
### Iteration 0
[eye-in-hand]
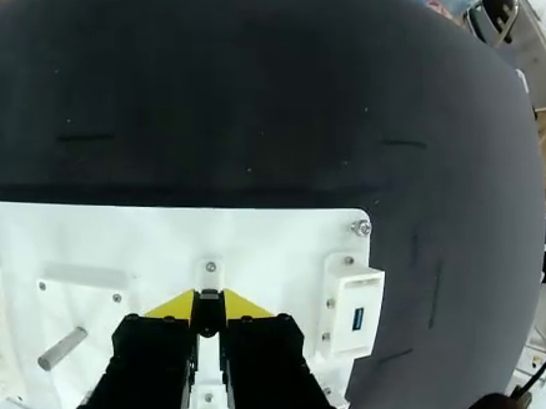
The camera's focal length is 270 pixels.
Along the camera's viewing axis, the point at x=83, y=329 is 0.107 m out.

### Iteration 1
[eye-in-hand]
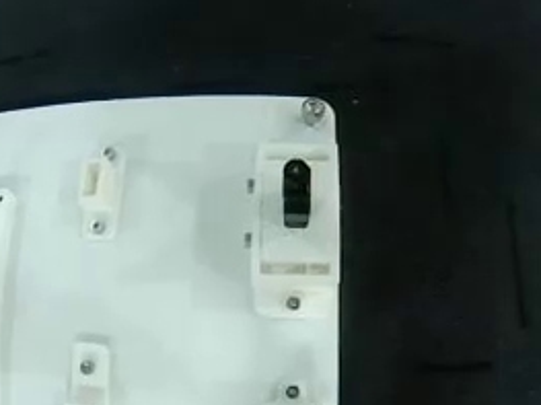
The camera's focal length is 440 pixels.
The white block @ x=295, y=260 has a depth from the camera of 0.140 m.
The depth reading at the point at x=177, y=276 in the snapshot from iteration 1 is 0.159 m.
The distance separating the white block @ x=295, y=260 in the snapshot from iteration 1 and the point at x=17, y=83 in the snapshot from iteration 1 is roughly 0.180 m.

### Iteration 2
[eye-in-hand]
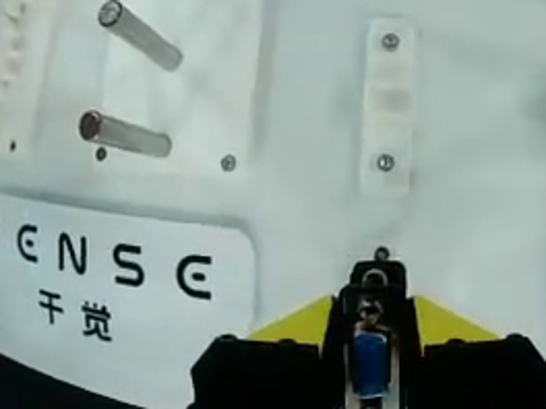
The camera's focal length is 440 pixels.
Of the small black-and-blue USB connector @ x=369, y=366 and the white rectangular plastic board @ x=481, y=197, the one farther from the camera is the white rectangular plastic board.

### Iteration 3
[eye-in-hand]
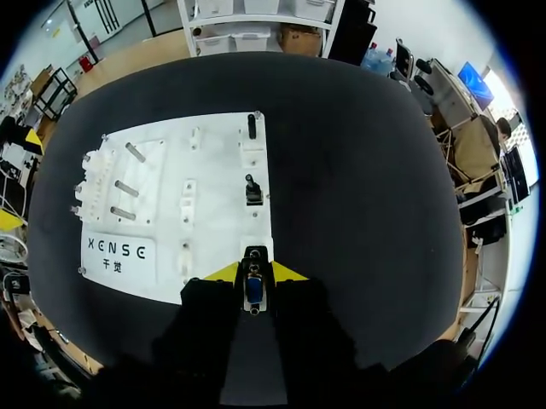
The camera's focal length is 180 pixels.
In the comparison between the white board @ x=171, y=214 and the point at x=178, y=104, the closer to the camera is the white board @ x=171, y=214.
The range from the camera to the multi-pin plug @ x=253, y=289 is 0.090 m.
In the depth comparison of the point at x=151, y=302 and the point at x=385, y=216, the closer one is the point at x=151, y=302.
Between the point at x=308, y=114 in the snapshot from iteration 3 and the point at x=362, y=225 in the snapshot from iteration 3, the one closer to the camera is the point at x=362, y=225 in the snapshot from iteration 3.
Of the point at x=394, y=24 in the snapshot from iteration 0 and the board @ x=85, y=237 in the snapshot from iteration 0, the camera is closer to the board @ x=85, y=237 in the snapshot from iteration 0.
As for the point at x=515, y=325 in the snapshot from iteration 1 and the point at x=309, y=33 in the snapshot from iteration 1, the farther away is the point at x=309, y=33 in the snapshot from iteration 1.
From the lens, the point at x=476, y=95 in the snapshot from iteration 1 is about 0.194 m away.
